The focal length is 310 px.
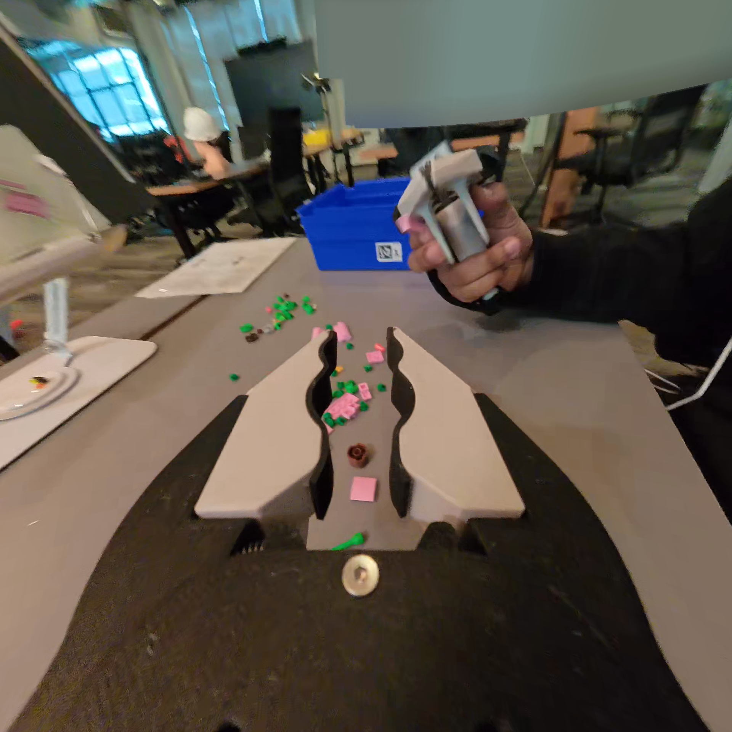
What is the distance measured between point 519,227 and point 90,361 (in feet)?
1.72

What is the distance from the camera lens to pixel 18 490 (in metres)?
0.26

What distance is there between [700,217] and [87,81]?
806.4 centimetres

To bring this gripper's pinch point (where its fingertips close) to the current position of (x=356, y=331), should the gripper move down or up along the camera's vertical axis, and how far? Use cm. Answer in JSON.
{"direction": "up", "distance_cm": 2.9}

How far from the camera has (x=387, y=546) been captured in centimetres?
19.0

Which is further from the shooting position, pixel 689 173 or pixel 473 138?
pixel 689 173

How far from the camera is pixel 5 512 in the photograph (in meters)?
0.24

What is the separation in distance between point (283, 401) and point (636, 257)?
393 mm

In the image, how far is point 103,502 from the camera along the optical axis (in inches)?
9.37

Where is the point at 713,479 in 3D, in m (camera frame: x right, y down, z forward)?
(0.228, 0.074, 0.202)

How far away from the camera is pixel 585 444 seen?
0.748 feet

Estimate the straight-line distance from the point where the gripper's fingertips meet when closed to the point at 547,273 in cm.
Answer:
27.3

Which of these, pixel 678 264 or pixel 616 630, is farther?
pixel 678 264

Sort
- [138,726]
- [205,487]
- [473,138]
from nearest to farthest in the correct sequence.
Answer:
[138,726] → [205,487] → [473,138]

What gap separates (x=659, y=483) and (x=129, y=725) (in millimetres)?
275

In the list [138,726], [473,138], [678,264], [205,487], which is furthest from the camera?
[473,138]

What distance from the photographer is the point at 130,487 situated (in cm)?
24.5

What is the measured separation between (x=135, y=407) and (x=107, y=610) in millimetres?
339

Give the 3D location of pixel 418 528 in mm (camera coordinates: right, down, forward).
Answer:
(33, 104, 196)

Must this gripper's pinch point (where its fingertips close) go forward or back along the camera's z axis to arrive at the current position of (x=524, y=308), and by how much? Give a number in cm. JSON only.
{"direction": "forward", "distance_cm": 21.8}

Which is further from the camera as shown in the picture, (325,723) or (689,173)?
(689,173)

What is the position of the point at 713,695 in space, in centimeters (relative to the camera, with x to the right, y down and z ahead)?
(14.7, 13.9, 13.0)

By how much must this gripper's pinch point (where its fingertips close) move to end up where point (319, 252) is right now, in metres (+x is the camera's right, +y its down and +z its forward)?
(-0.080, -0.181, 0.374)

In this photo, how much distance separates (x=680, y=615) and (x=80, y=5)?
8.41 m

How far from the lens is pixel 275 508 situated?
0.06 metres

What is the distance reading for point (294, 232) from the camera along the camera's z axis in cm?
292.2

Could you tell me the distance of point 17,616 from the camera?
18.4 centimetres
